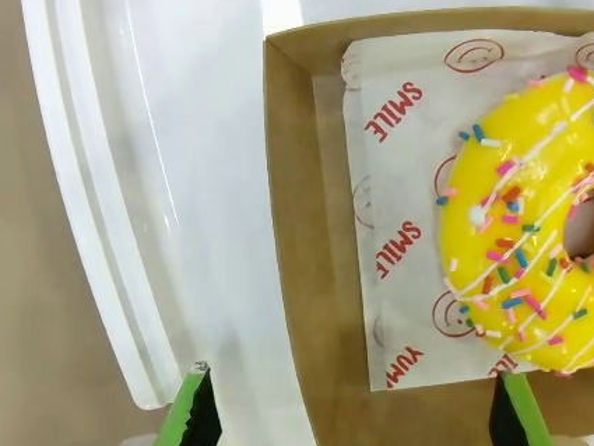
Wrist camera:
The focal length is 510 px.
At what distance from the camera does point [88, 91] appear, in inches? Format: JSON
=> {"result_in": 5}
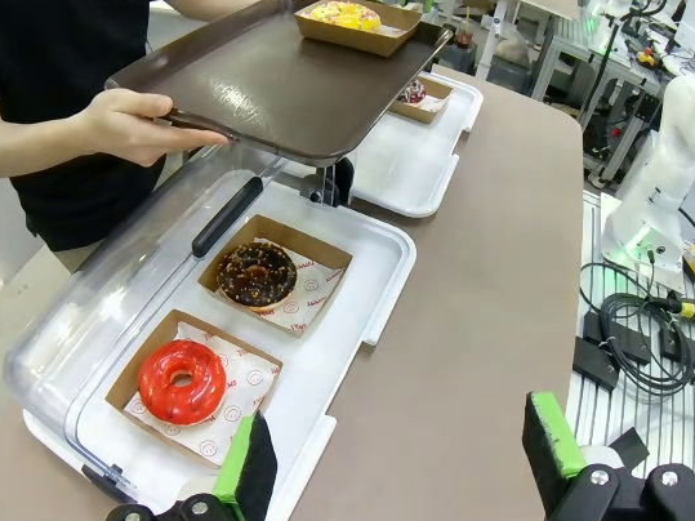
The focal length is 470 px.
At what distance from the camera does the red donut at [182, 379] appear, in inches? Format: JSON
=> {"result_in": 18}
